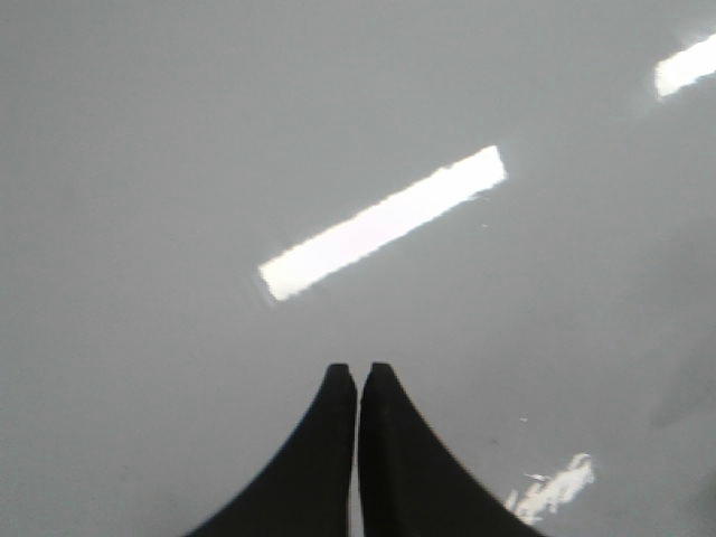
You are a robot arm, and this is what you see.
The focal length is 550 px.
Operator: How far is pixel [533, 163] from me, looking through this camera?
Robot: 0.43 m
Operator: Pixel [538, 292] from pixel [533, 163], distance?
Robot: 0.11 m
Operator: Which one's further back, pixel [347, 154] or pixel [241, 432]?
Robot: pixel [347, 154]
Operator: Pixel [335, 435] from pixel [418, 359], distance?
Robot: 0.28 m
